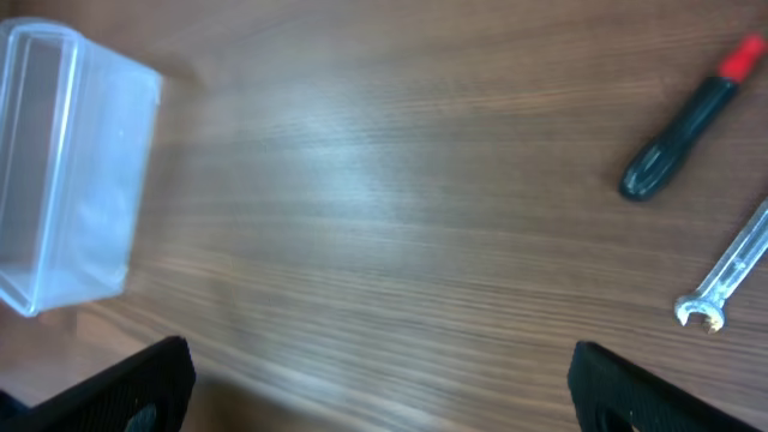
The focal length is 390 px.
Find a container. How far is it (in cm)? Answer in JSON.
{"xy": [78, 91], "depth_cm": 39.8}
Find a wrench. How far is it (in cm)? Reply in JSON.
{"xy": [705, 301], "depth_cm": 21.4}
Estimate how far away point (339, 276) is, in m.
0.34
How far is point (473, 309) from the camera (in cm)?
27.8
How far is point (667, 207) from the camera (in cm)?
22.6
